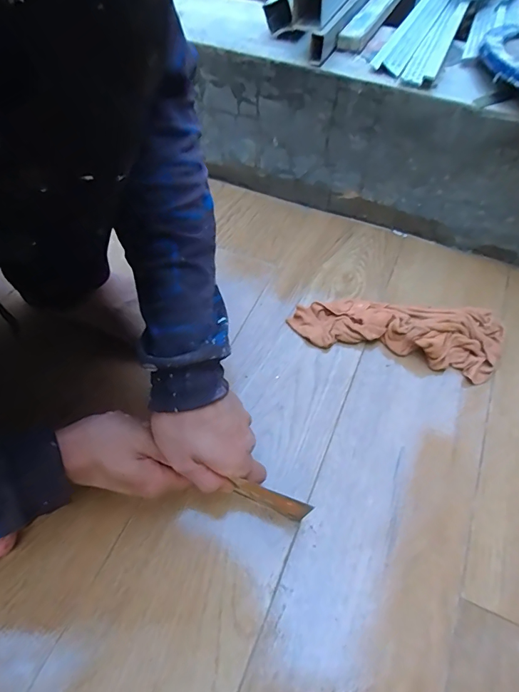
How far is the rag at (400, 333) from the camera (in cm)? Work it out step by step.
Edges: (297, 307), (500, 355)
True size ≈ 25.1 cm
Apparent size = sqrt((500 - 297)^2 + (355 - 307)^2) = 209 px
Focal length ≈ 410 px
Depth = focal length * true size / apparent size = 410 * 25.1 / 209 = 49.2 cm
